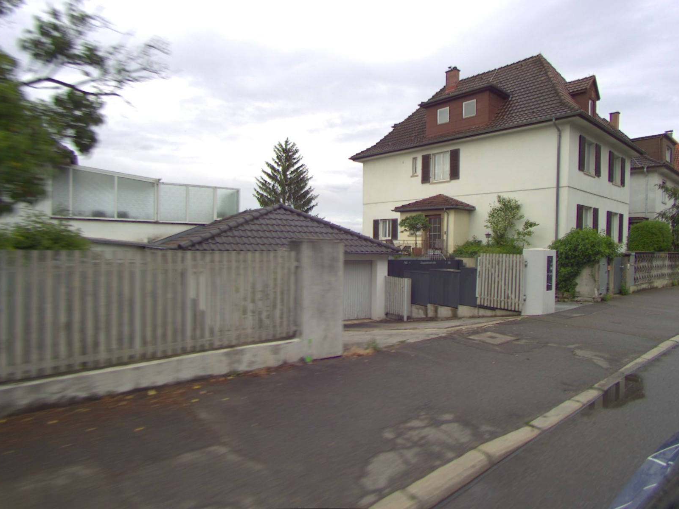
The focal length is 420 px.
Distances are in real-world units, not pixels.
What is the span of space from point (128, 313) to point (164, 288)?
444mm

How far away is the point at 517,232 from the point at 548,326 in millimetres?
13200

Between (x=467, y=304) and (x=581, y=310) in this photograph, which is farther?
(x=467, y=304)

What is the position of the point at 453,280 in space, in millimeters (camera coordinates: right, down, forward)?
(3315, 711, 12382)

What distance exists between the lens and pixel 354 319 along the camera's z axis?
14274 millimetres

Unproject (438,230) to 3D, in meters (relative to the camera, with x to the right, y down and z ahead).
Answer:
(5.16, -1.25, 22.37)

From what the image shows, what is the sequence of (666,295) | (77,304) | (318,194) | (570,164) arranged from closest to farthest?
1. (77,304)
2. (666,295)
3. (570,164)
4. (318,194)

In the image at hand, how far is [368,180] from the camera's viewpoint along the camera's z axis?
2771 cm

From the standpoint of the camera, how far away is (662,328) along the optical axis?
8695 mm

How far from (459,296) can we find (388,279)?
2862 mm

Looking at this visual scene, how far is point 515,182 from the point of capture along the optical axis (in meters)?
20.7

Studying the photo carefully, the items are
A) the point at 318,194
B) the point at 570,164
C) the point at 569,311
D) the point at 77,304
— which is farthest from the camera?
the point at 318,194

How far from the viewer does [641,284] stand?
1573cm

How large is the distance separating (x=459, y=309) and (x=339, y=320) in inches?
153

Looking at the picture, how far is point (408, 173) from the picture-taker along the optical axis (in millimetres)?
25325

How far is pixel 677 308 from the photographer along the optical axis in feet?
38.2

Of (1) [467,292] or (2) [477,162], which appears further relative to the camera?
(2) [477,162]

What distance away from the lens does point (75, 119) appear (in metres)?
3.87

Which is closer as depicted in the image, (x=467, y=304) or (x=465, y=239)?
(x=467, y=304)

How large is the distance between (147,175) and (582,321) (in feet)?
49.5

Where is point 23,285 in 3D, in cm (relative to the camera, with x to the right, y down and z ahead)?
(-251, 24, 325)

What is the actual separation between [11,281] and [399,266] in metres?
13.2

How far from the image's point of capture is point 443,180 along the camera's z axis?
23540 mm
